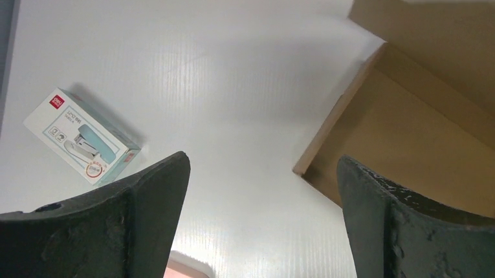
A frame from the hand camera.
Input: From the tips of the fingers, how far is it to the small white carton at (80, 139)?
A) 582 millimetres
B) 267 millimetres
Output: B) 267 millimetres
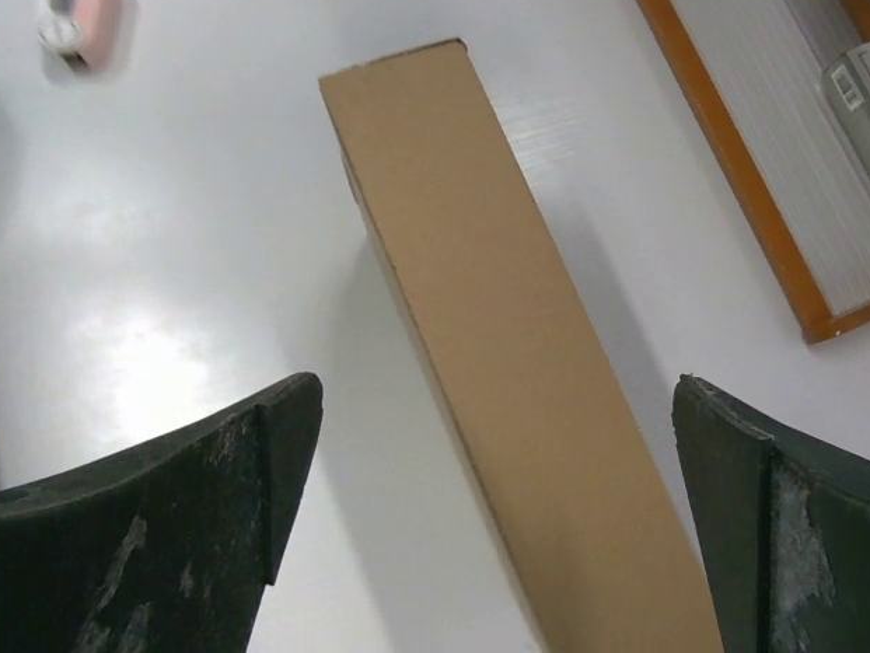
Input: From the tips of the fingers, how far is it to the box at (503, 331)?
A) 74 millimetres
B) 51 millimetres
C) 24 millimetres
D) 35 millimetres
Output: A) 74 millimetres
